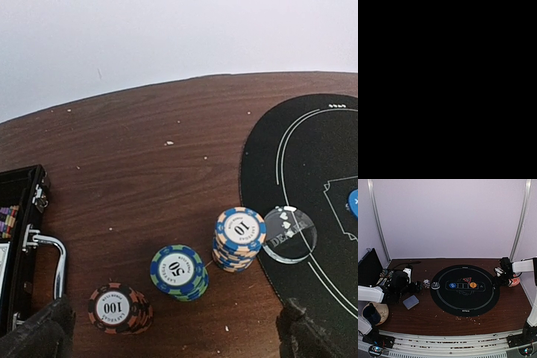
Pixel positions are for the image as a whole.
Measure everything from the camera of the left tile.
**Question:** Need the left-right offset of the dealer button at 289,233 wrt the fingertips. Reply in plain English.
**Answer:** 11.5 cm right, approximately.

**Question:** If the gripper moves 9.8 cm in the direction it points, is it still short of the dealer button at 289,233, or not?
**Answer:** Yes

